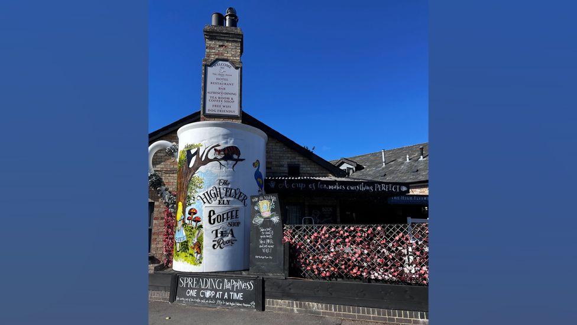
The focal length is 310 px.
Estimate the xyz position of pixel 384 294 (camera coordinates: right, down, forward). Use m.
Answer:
(1.52, 2.08, 4.93)

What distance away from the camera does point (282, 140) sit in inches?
435

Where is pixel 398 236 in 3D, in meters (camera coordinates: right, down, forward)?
(1.82, 1.22, 5.15)

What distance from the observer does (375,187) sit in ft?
31.6

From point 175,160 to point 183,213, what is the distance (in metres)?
3.37

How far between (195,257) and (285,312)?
245cm

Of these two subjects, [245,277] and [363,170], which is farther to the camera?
[363,170]

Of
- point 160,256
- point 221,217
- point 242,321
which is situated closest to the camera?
point 242,321

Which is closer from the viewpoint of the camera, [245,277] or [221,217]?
[245,277]

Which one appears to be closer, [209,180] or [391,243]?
[391,243]

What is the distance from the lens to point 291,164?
11.1 metres

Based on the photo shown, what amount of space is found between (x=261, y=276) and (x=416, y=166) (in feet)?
57.4

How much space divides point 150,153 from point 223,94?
273cm

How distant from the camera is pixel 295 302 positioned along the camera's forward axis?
5418mm

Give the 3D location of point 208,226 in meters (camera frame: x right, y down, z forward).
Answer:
(-1.76, 1.40, 6.85)

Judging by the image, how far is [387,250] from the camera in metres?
5.23

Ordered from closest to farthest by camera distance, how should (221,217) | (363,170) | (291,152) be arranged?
(221,217) < (291,152) < (363,170)

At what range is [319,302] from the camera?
17.3ft

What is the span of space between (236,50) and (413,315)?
8470 millimetres

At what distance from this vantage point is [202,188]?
699 cm

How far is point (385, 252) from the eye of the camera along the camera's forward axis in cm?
521

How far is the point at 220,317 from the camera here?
17.3 ft

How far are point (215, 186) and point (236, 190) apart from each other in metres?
0.48
